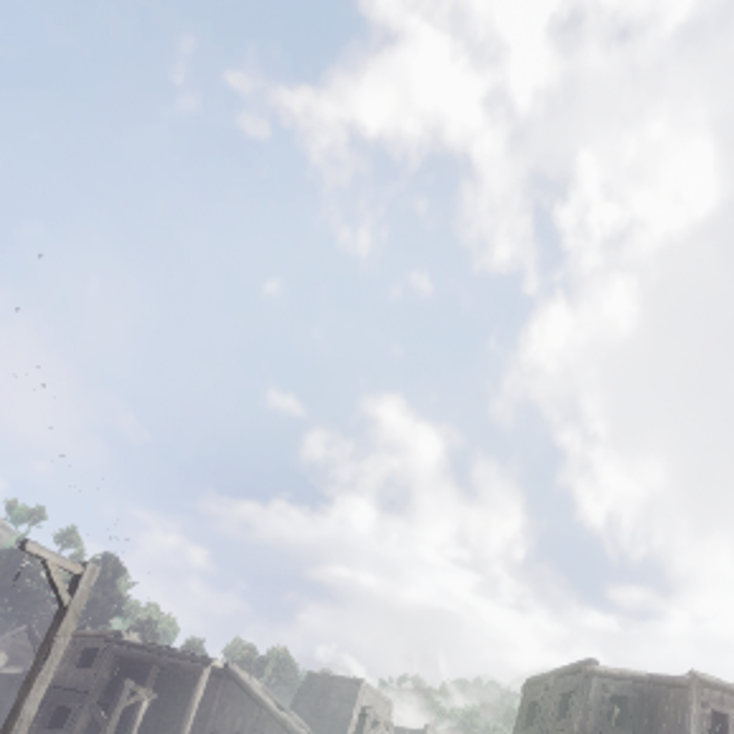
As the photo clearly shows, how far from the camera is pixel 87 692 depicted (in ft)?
135

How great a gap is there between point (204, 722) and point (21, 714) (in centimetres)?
2603

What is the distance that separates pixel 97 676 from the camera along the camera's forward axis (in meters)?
38.1

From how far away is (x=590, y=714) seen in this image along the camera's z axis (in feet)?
77.0

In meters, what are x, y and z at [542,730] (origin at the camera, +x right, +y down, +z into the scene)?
(5.83, 12.28, 25.25)

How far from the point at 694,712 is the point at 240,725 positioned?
917 inches

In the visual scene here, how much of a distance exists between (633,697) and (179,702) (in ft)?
77.3

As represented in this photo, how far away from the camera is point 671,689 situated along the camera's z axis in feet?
76.4

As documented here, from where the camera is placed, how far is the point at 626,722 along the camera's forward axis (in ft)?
77.5

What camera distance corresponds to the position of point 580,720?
23296 mm

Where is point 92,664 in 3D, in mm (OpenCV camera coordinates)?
(-12408, 14097, 38743)

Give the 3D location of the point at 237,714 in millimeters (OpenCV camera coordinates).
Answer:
(-6007, 16772, 38228)

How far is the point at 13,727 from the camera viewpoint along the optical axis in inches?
572

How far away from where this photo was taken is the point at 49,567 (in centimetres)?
1561

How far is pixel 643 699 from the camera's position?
79.1 ft
